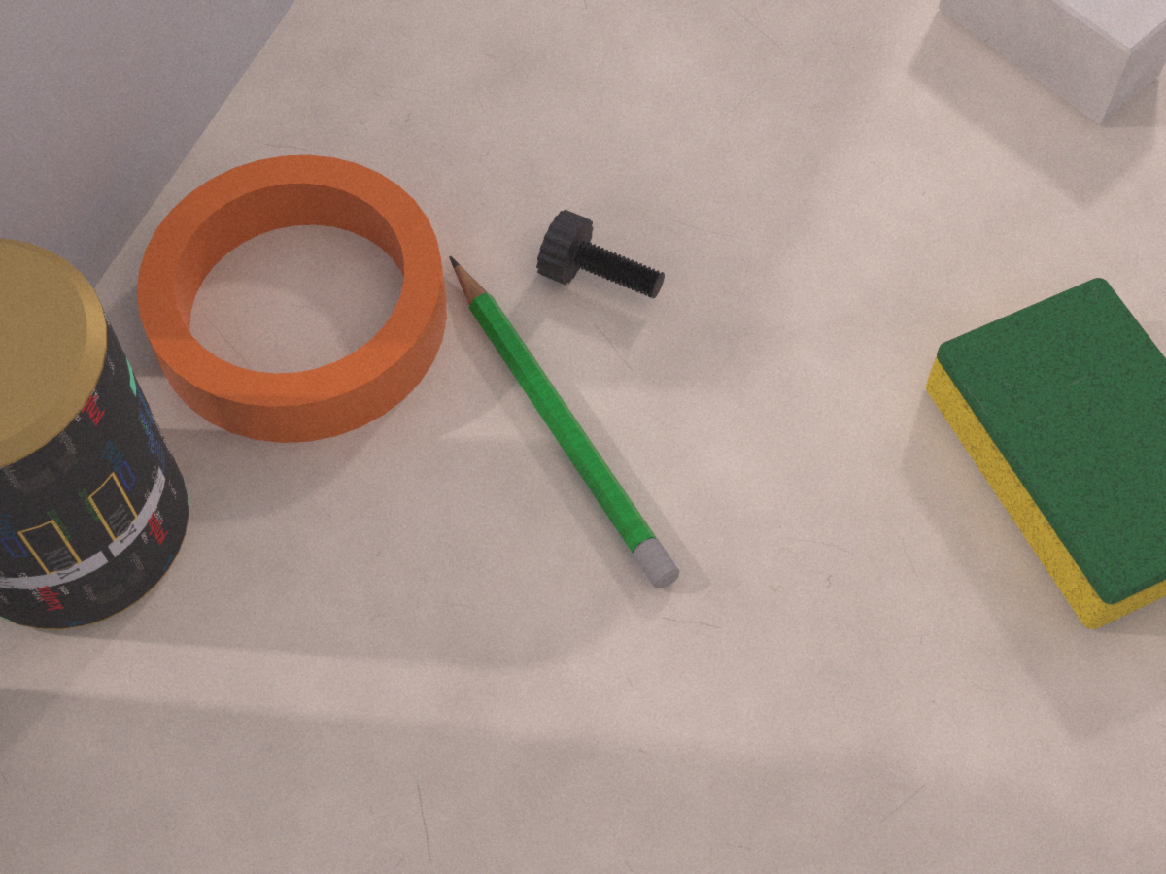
4 cm of clearance, enough for the roll of tape at 264,210?
No

